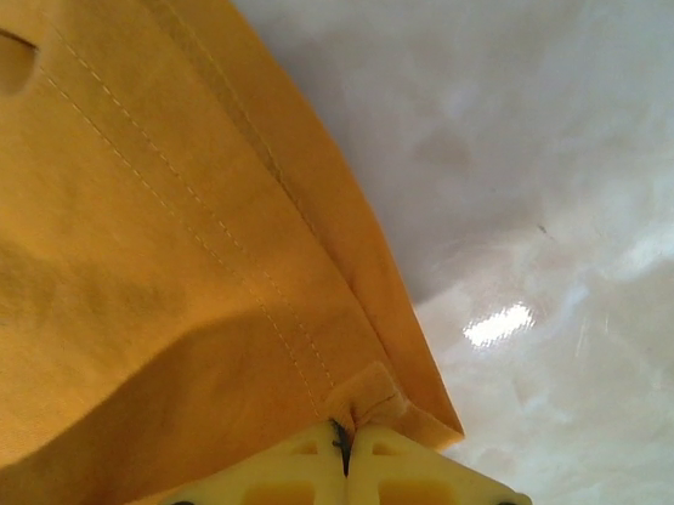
Can you tell how far pixel (5, 109) is from the camera?
0.120 m
Give the depth of pixel (649, 404) relative to the camera.
0.139 m
Looking at this photo, would you say pixel (156, 142) is nearer to the camera than pixel (526, 454)? Write 1 for yes and 0 for no.
1
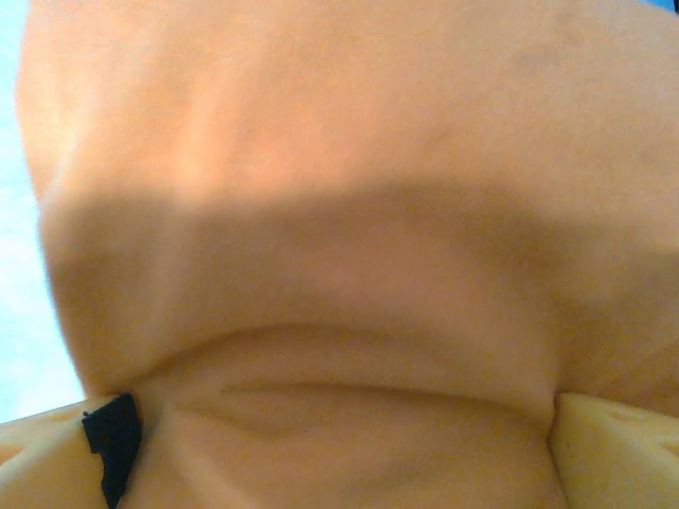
Can you tell how far pixel (260, 303) is from the camera?
0.093 m
Give the depth of pixel (341, 343) relative to the camera.
0.092 m
Looking at this photo, would you say pixel (563, 294) is nearer to the camera than pixel (7, 284)? Write 1 for yes and 0 for no.
1
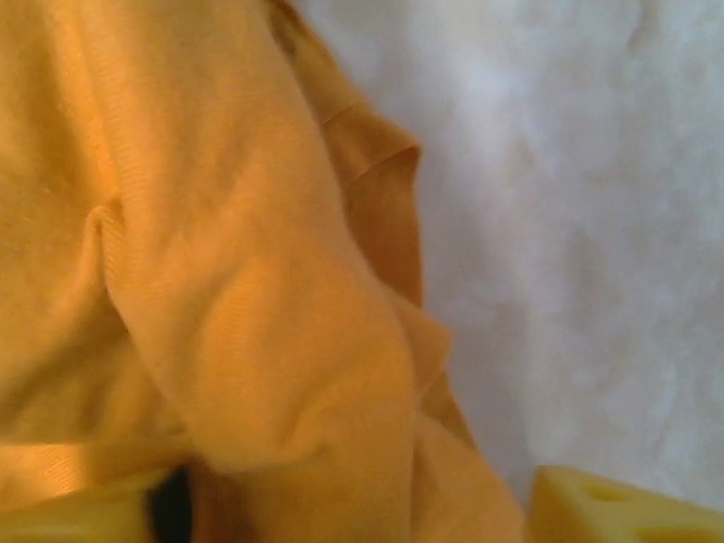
Can you tell how far pixel (721, 372) is from the camera?
0.206 m
Give the depth of pixel (460, 161) relative to the camera.
0.157 m
Looking at this photo, would you say pixel (608, 72) is nearer to the camera than pixel (311, 538)? Write 1 for yes and 0 for no.
0
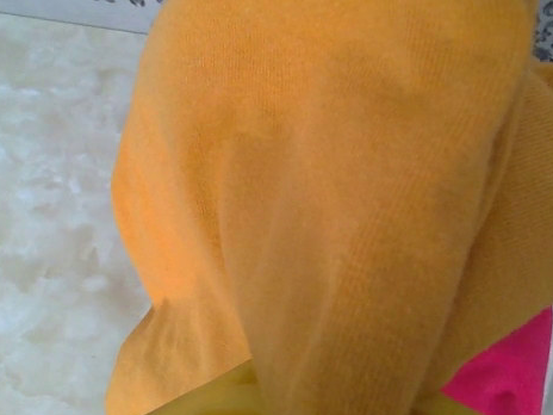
Can you tell how far pixel (346, 308) is from the camera?
0.061 m
Give the depth of pixel (533, 302) relative to the camera.
0.072 m
Looking at this photo, would you say pixel (110, 279) is nearer to the camera than pixel (465, 326)? Write 1 for yes and 0 for no.
0
